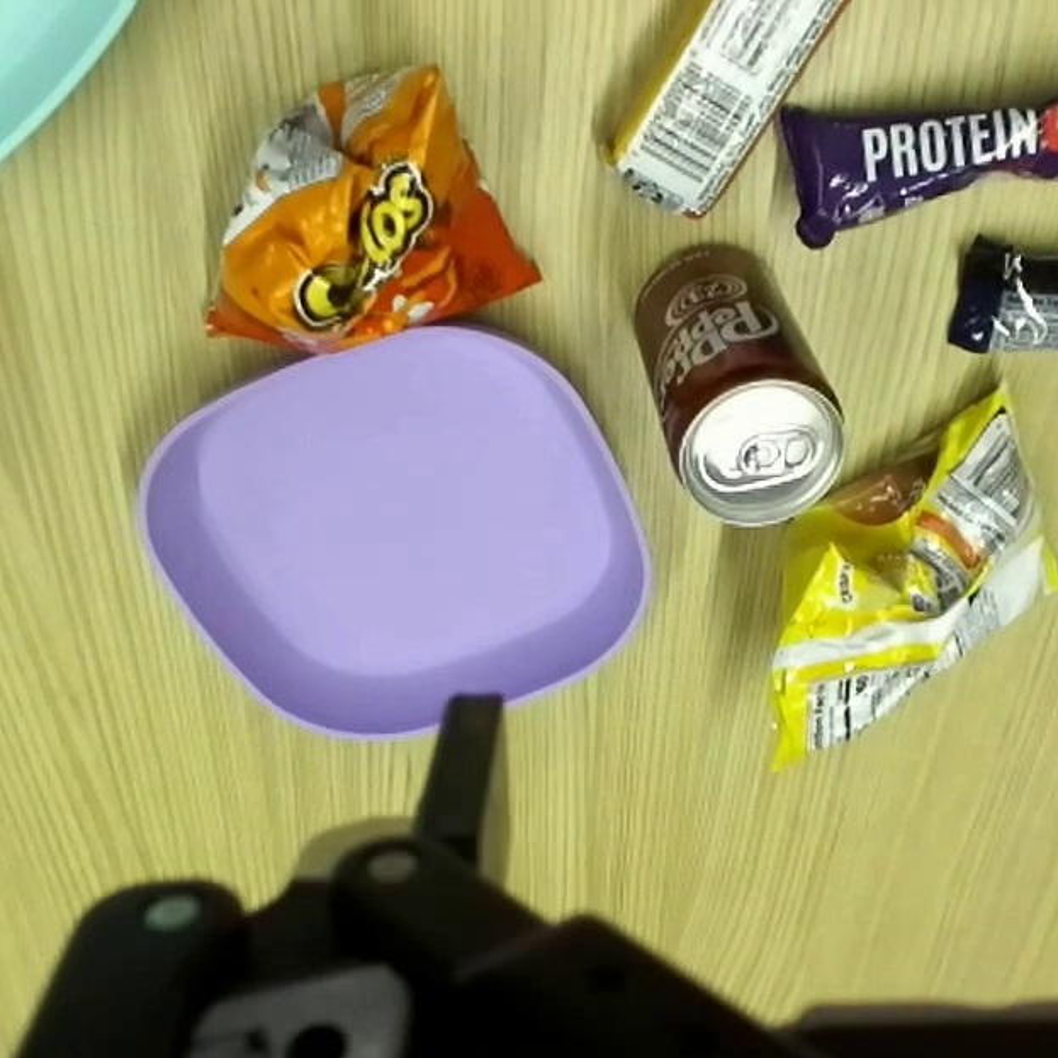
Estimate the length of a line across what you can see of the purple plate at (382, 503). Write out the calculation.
True span ≈ 18.4 cm
Edges: (188, 614), (610, 456)
Span in the image = √((610 − 188)² + (614 − 456)²) = 451 px
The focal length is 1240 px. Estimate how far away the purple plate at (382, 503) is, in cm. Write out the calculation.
Depth = focal length × true span ÷ span in the image = 1240 × 18.4 ÷ 451 = 50.6 cm
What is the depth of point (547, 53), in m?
0.409
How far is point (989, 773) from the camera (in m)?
0.645
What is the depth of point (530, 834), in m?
0.649
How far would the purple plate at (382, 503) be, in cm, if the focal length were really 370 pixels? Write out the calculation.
Depth = focal length × true span ÷ span in the image = 370 × 18.4 ÷ 451 = 15.1 cm
